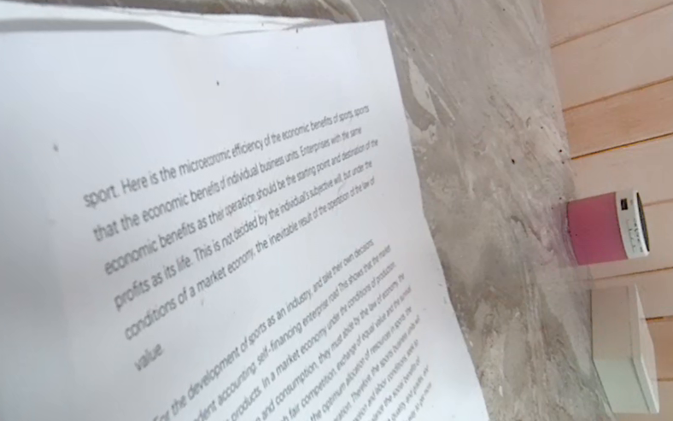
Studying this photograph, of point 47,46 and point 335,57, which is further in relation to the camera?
point 335,57

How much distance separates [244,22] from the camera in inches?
7.06

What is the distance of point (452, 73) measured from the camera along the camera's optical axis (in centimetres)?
36.0

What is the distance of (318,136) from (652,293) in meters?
0.629

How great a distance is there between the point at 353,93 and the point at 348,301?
0.074 metres

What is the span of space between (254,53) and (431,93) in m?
0.165

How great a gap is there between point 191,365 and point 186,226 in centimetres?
3.2

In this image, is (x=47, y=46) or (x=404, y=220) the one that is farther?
(x=404, y=220)

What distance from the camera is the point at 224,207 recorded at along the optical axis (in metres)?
0.154

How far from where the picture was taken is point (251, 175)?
167mm

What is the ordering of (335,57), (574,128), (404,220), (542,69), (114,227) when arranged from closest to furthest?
(114,227), (335,57), (404,220), (542,69), (574,128)

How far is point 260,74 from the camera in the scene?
0.583 feet

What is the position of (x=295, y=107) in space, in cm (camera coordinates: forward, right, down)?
(19.3, -1.5, -3.2)

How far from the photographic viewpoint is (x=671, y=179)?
694 millimetres

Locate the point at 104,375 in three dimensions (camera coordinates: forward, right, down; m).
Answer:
(0.111, -0.048, 0.032)

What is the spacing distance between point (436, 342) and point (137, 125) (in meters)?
0.172

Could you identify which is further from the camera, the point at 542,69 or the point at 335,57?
the point at 542,69

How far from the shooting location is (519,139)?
18.92 inches

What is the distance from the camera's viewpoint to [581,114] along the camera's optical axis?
2.401 ft

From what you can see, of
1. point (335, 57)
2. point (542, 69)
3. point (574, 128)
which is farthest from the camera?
point (574, 128)

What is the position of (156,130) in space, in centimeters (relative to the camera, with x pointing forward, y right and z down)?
(13.7, -4.5, -1.8)

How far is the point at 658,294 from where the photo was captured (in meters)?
0.702

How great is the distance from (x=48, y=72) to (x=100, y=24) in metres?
0.020
